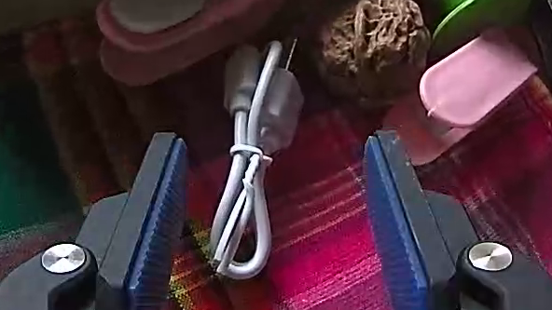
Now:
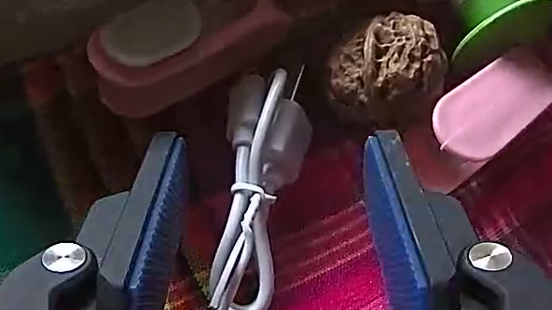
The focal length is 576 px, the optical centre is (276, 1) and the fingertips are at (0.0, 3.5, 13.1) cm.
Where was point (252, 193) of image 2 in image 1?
[251, 153]
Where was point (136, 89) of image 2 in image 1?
[140, 55]
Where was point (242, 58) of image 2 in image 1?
[240, 30]
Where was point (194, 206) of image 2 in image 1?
[193, 171]
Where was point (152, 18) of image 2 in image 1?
out of view
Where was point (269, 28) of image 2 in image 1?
[263, 3]
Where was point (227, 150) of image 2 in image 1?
[225, 119]
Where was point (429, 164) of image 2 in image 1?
[415, 132]
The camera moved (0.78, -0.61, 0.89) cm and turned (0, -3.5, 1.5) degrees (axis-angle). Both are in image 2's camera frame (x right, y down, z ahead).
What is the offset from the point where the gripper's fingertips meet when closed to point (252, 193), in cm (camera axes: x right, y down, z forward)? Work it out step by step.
In image 1: (251, 153)
Lens distortion: too large to triangulate
Depth ≈ 11.3 cm
Right of the camera = (x - centre x) * depth / focal length = (252 - 276) * 11.3 / 576 = -0.5 cm
Down from the camera = (y - centre y) * depth / focal length = (193 - 1) * 11.3 / 576 = 3.8 cm
From the fingertips = (right, down, depth) - fingertips = (-0.5, 3.8, 11.3) - (0.0, 3.5, 13.1) = (-0.5, 0.3, -1.8) cm
Between the fingers? yes
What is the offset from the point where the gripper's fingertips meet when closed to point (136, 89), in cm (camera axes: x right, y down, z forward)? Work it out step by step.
In image 1: (140, 55)
Lens distortion: small
Corrected for the turn = (140, 55) rotated by (0, 3.5, -1.5) degrees = (178, 57)
Parallax in x = 178 - 136 = 42 px
Pixels from centre = 178 - 276 = -98 px
Depth = (focal length * move right - pixels from centre * move ahead) / parallax = (576 * 0.78 - (-98) * 0.89) / 42 = (449.28 - (-87.22)) / 42 = 536.5 / 42 = 12.8 cm
Right of the camera = (x - centre x) * depth / focal length = (136 - 276) * 12.8 / 576 = -3.1 cm
Down from the camera = (y - centre y) * depth / focal length = (89 - 1) * 12.8 / 576 = 2.0 cm
From the fingertips = (right, down, depth) - fingertips = (-3.1, 2.0, 12.8) - (0.0, 3.5, 13.1) = (-3.1, -1.5, -0.3) cm
Between the fingers? maybe
